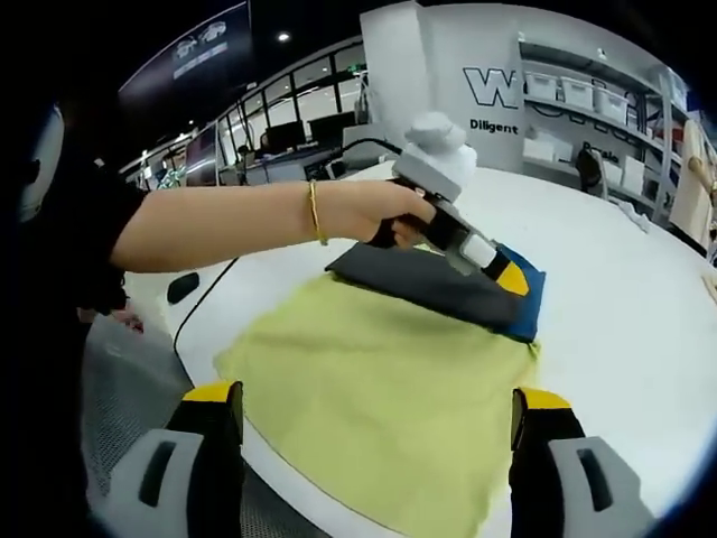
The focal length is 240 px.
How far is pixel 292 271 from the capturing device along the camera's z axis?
416mm

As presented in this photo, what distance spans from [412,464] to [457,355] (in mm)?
127

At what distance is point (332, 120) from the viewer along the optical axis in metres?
2.866

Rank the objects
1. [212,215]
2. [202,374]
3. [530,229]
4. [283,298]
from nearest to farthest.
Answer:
[212,215]
[202,374]
[283,298]
[530,229]

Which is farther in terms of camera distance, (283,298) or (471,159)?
(283,298)

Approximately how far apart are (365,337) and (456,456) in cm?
17.0

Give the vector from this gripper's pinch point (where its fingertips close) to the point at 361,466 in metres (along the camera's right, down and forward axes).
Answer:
(-0.021, 0.109, 0.033)

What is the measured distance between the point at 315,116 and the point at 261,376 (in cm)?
427.2

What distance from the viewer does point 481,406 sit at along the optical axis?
0.620ft

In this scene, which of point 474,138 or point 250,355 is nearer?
point 250,355

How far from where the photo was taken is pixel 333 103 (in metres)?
2.964

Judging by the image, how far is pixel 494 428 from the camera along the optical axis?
16.7 cm

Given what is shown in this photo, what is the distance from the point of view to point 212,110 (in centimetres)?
349.3

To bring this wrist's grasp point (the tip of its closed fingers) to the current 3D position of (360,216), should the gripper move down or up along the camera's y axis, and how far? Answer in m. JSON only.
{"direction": "up", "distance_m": 0.111}

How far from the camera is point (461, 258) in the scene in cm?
21.4

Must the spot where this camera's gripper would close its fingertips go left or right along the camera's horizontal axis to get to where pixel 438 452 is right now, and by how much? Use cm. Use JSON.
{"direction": "right", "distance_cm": 4.7}

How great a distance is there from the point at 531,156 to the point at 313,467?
2.196m

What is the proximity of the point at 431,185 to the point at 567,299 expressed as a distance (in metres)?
0.280

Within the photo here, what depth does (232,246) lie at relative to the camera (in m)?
0.184

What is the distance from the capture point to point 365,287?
0.351 meters

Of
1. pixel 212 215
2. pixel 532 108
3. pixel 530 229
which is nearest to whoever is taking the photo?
pixel 212 215

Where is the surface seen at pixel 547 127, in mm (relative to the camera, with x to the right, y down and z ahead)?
(1773, -1560, 1511)

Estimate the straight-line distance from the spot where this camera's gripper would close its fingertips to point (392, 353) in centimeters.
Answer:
13.0

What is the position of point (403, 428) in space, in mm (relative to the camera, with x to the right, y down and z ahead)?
(29, 136, 186)

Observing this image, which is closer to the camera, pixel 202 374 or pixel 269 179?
pixel 202 374

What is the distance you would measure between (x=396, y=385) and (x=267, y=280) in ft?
0.988

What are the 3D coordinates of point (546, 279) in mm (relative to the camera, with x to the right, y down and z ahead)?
(282, -2, 309)
